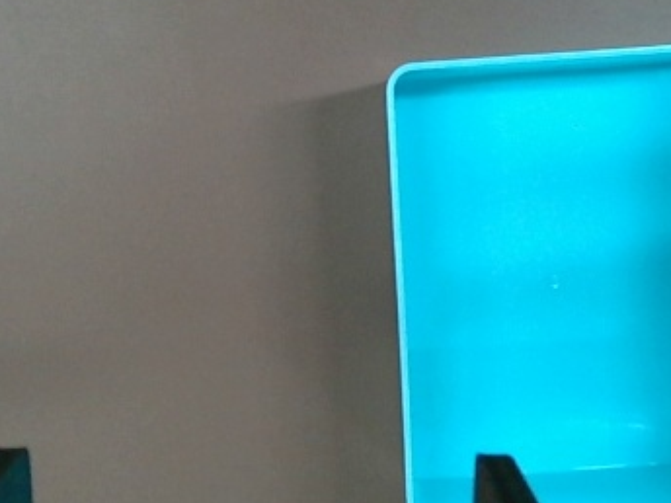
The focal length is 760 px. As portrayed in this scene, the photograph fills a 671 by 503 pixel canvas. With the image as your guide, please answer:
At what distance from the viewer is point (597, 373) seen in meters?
0.559

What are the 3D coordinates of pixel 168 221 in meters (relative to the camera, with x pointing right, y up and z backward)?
(-0.118, 0.022, -0.530)

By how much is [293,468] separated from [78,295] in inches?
8.00

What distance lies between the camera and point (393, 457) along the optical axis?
0.572 meters

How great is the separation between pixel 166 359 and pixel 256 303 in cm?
7.9

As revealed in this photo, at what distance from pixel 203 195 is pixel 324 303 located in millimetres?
115

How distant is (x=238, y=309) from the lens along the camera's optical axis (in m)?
0.545

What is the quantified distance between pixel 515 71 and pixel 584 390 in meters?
0.237

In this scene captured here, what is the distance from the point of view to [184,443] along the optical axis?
567mm

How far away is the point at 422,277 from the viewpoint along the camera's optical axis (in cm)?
54.2

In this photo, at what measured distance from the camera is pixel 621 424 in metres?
0.568

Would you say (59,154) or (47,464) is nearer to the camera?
(59,154)

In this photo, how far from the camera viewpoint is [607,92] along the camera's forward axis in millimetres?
515

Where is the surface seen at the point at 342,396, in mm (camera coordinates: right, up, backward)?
(4, -105, -561)

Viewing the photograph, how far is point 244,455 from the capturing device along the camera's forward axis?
1.870ft

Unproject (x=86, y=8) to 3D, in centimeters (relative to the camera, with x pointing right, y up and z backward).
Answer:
(-16.9, 16.5, -49.5)

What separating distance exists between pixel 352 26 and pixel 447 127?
95 mm

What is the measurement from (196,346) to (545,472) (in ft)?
0.898

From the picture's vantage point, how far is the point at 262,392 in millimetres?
559

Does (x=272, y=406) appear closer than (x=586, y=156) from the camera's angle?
No
